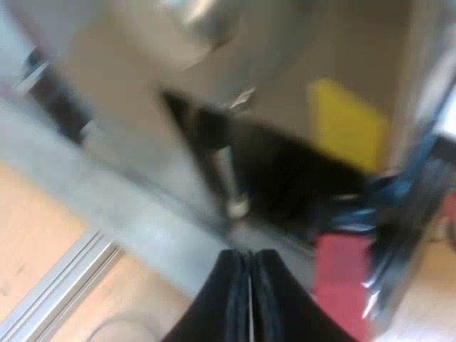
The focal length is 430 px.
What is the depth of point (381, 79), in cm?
12.9
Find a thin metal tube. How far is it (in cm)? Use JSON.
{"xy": [229, 178], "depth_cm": 29.1}
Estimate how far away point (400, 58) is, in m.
0.120
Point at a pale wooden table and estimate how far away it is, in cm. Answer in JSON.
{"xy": [43, 235], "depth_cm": 43.1}
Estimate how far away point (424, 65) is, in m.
0.127
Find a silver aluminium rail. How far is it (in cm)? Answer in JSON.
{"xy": [60, 296], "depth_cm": 36.9}
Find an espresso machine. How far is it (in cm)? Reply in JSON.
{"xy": [142, 107], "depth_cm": 25.9}
